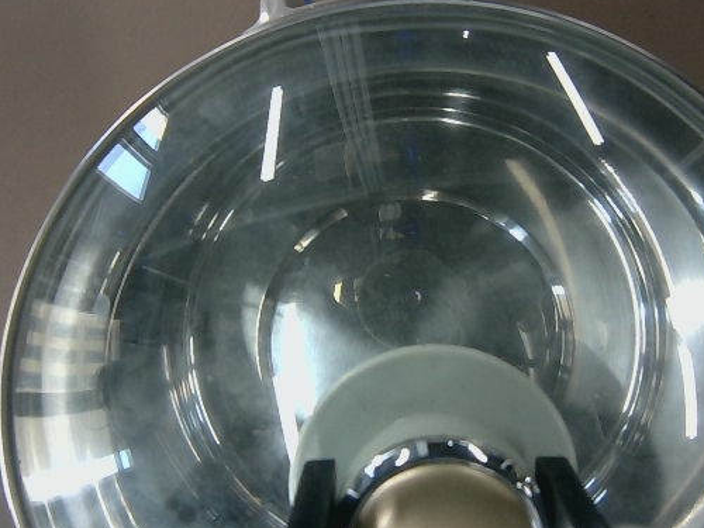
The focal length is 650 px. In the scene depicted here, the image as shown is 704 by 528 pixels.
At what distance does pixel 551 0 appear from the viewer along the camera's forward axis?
29.2cm

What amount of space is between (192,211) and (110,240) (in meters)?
0.03

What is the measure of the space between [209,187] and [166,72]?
0.11 meters

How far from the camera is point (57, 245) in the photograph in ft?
0.61

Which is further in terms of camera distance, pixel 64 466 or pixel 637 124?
pixel 64 466

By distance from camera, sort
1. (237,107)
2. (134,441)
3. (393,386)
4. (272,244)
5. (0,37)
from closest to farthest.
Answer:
(393,386) → (237,107) → (134,441) → (272,244) → (0,37)

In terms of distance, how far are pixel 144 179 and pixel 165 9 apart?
0.14 meters

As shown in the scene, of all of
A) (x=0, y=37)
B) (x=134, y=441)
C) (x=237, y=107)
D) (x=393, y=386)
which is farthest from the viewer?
(x=0, y=37)

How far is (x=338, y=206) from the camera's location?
0.26 m

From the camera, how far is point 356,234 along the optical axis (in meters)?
0.27

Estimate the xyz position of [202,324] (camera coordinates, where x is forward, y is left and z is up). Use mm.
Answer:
(256, 58, -23)

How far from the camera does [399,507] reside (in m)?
0.14

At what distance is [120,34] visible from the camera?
0.31 meters

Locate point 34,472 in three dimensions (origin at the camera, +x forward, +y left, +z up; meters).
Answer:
(0.196, 0.092, -0.061)

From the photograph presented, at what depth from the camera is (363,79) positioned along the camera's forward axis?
0.655 ft

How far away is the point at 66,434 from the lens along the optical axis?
0.675ft

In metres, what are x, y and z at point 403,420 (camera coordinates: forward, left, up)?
(0.157, -0.012, -0.038)

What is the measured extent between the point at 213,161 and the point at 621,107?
12.7cm

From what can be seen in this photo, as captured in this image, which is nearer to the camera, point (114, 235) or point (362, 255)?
point (114, 235)

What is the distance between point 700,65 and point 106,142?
0.26 m

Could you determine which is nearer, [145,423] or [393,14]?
[393,14]

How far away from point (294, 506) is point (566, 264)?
15.9cm

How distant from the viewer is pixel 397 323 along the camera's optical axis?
0.27 metres
